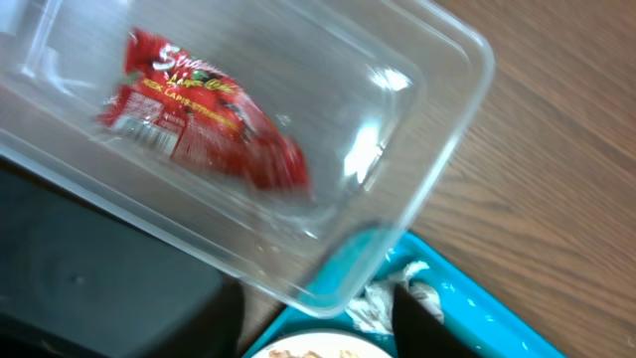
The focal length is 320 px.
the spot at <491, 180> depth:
28.8 cm
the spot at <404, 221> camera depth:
29.3 cm
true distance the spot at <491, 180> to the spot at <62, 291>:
41.3 cm
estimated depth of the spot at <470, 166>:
28.6 cm
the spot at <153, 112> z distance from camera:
26.6 cm
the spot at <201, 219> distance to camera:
29.3 cm
